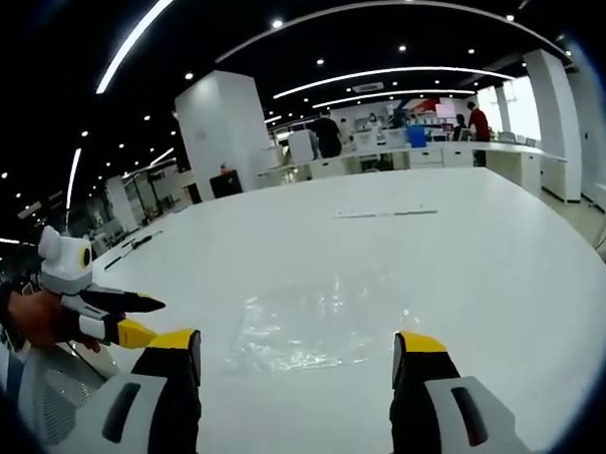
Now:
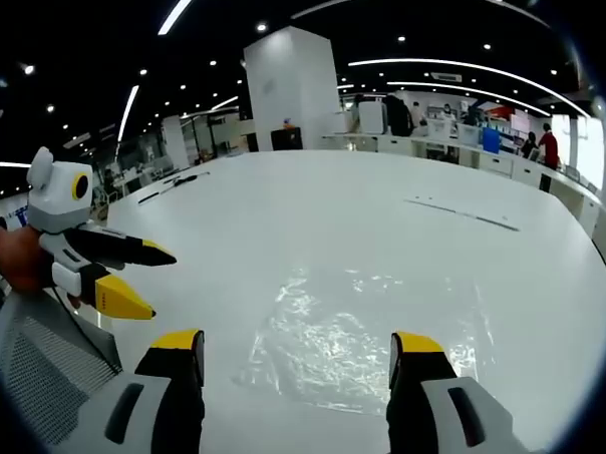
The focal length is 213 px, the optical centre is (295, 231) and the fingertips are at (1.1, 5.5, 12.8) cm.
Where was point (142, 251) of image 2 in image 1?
[139, 301]
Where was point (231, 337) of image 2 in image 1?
[211, 348]
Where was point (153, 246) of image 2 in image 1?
[146, 296]
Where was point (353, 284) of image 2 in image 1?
[302, 293]
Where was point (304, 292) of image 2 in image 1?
[262, 305]
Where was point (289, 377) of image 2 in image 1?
[264, 362]
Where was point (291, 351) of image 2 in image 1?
[261, 344]
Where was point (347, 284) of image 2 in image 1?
[297, 294]
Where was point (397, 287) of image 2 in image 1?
[337, 287]
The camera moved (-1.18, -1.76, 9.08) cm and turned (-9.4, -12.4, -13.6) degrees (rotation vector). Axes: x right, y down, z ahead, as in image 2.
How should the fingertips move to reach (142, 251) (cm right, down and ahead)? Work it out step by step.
Same point in image 1: (139, 301)
Lens distortion: too large to triangulate
Depth by eye ≈ 21.0 cm
Right of the camera ≈ -18.6 cm
Down from the camera ≈ 2.3 cm
Offset = (right, down, depth) - fingertips = (-18.6, 2.3, 21.0) - (1.1, 5.5, 12.8) = (-19.7, -3.2, 8.2) cm
Between the fingers? no
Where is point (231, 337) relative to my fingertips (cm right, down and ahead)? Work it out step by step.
Same point in image 1: (211, 348)
Lens distortion: too large to triangulate
Depth by eye ≈ 19.7 cm
Right of the camera ≈ -6.7 cm
Down from the camera ≈ 11.1 cm
Offset = (right, down, depth) - fingertips = (-6.7, 11.1, 19.7) - (1.1, 5.5, 12.8) = (-7.8, 5.6, 6.9) cm
Between the fingers? no
